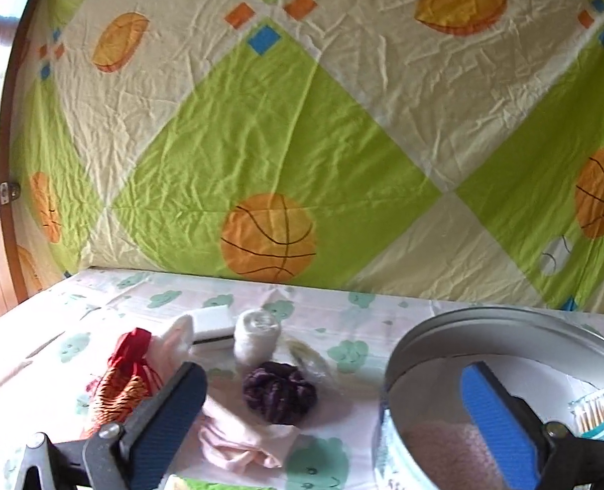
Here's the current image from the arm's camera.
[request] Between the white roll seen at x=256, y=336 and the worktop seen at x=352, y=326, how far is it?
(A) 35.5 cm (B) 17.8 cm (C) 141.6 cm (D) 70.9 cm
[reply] B
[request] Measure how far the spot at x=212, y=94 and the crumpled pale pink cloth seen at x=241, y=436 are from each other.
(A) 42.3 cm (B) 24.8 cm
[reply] A
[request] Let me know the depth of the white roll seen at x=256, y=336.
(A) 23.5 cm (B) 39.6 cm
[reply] A
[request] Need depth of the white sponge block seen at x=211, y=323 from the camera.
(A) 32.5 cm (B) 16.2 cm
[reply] A
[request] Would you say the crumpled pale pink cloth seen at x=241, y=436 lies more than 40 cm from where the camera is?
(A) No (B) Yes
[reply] A
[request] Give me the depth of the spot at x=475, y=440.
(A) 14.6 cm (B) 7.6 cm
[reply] A
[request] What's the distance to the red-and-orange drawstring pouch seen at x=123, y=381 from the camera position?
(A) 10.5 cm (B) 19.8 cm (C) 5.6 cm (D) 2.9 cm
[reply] B
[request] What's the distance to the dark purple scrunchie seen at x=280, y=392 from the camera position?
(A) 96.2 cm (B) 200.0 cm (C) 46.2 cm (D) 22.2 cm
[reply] D
